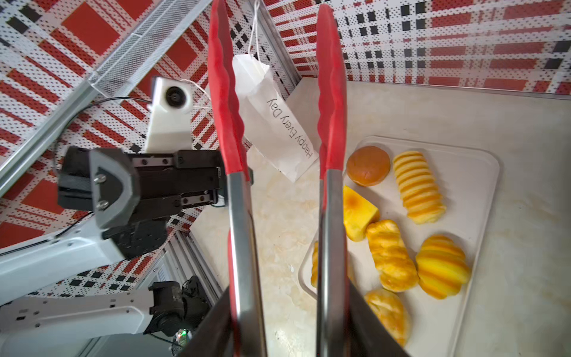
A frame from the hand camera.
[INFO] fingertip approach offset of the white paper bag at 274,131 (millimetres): 395
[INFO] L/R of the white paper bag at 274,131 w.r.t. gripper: left
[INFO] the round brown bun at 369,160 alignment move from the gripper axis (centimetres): right: 18.2; down: 8.5
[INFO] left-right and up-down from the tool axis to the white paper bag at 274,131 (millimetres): left: 33; down: 35
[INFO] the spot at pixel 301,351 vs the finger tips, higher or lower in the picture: lower
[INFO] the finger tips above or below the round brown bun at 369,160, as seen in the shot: below
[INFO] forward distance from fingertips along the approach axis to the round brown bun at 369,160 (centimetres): 35.7
